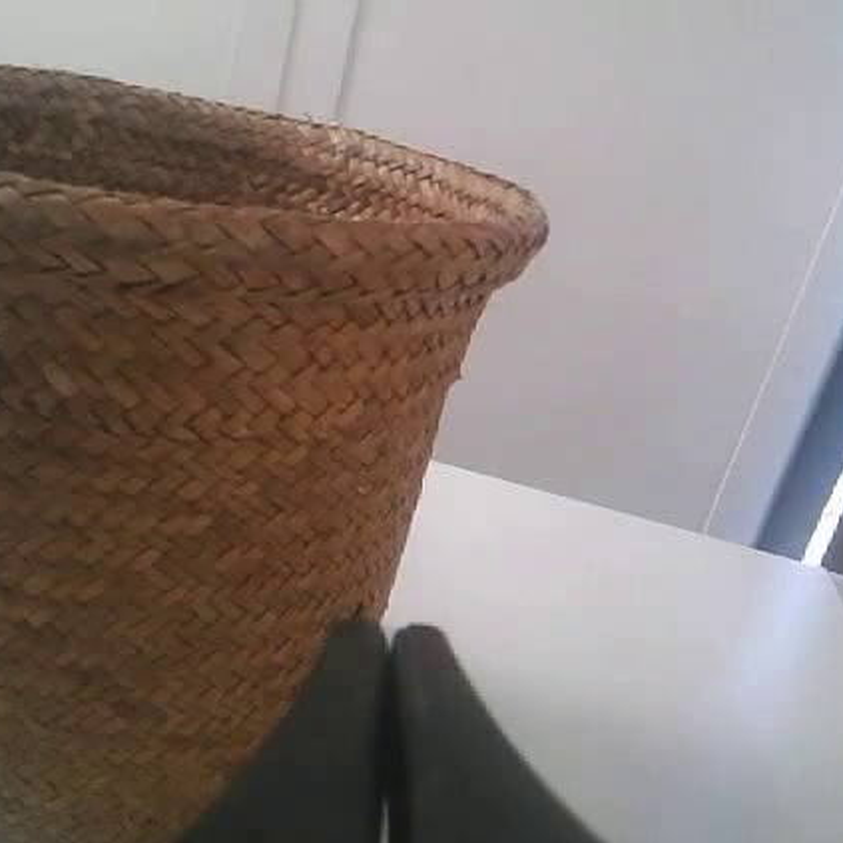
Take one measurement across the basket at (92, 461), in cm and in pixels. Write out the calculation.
Physical size: about 30.8 cm
Edges: (11, 841), (160, 92)
Size in pixels = sqrt((160 - 11)^2 + (841 - 92)^2) = 764 px
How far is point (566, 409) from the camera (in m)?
1.030
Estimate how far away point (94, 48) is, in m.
0.972
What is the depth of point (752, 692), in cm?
55.1
